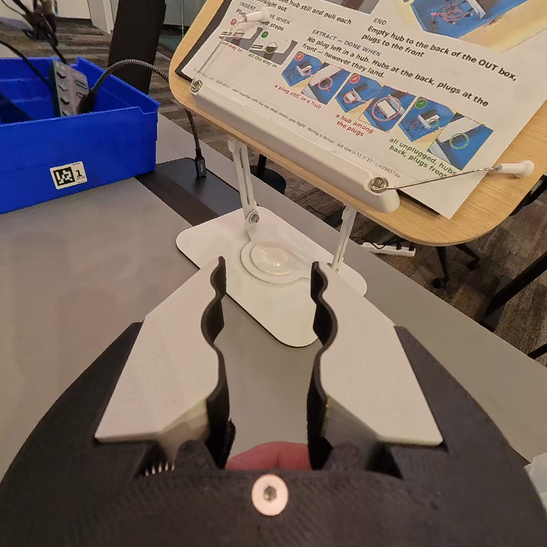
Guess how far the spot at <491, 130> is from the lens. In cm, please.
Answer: 20.6 cm
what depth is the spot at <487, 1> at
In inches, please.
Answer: 8.8 in
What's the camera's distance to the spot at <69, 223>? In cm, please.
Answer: 37.6 cm
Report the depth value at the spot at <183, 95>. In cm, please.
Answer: 30.7 cm
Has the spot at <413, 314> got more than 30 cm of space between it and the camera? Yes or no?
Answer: Yes
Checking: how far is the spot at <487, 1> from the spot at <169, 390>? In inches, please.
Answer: 12.5 in
